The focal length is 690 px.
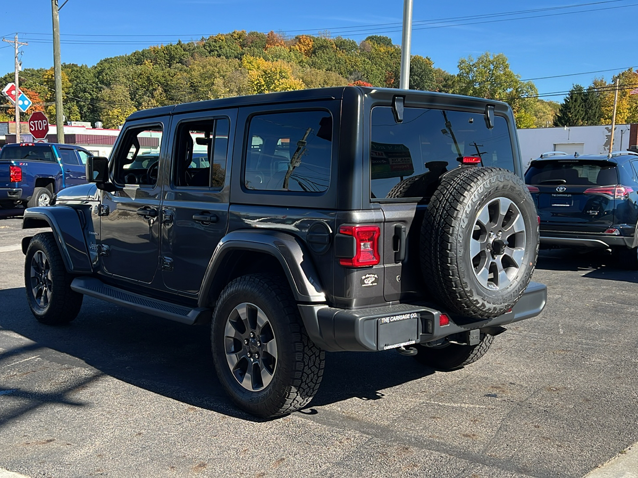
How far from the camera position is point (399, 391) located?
4766 millimetres

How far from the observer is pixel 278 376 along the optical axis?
4.01 meters

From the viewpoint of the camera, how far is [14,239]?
13.1 metres

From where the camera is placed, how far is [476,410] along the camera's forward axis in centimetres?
438

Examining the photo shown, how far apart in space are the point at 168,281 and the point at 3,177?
1275cm

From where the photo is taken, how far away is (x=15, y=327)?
6350 millimetres

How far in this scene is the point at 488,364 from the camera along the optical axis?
17.7 ft

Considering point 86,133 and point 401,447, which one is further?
point 86,133

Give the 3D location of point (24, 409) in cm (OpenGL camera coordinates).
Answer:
(-184, -107, -429)

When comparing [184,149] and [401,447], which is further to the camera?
[184,149]

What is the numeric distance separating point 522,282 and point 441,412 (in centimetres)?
96

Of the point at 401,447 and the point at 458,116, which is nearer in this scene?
the point at 401,447

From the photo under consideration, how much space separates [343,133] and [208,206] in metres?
1.23

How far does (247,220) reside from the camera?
4346 millimetres

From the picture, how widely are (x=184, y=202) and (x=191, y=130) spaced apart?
21.9 inches

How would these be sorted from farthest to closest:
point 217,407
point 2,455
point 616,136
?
point 616,136, point 217,407, point 2,455

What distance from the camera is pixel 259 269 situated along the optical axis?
4.42 m

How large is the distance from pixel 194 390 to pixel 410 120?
7.55 feet

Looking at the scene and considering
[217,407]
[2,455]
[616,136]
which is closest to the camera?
[2,455]

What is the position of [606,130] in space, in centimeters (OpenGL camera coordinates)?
(2407, 905, -5810)

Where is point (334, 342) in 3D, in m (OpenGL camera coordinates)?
(0.09, -0.57, -3.78)

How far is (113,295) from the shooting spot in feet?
17.8

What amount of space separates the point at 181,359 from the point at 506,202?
9.24 feet
